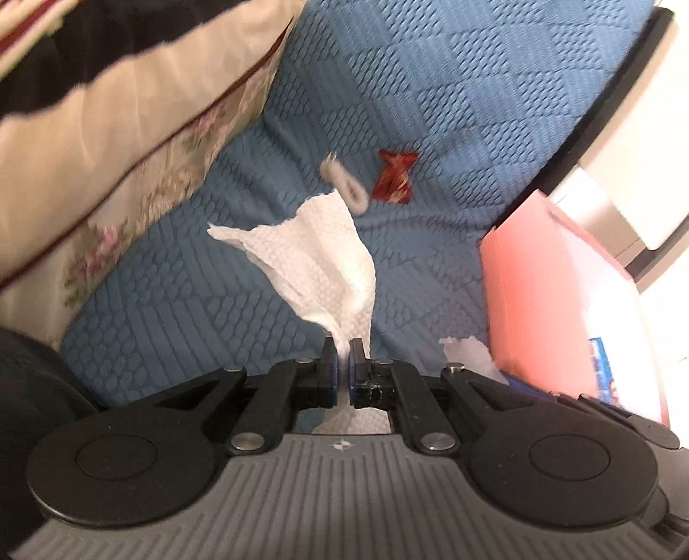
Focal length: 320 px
How far is it from the surface at [168, 251] over to the surface at [318, 84]?
[1] 25.7 centimeters
[2] 14.3 centimeters
[3] 7.9 centimeters
1
How far is it from the surface at [546, 290] over to the surface at [252, 381]?
[1] 30.1 centimeters
[2] 18.6 centimeters
1
How far is it from the surface at [351, 95] over to the surface at [197, 306]?
[1] 29.1 centimeters
[2] 49.8 centimeters
[3] 17.0 centimeters
[4] 9.9 centimeters
1
The surface at [318, 84] closer than 14 centimeters to the lens?
[1] No
[2] Yes
1
30 centimeters: is the surface at [197, 306] farther than that from the camera?
[1] Yes
[2] No
2
Compute the depth of the surface at [252, 381] in camera coordinates.
[1] 9.4 centimeters
[2] 16.1 centimeters
1
How far into the scene is the surface at [546, 290], counting from the camera?
[1] 17.5 centimeters
[2] 28.3 centimeters
2
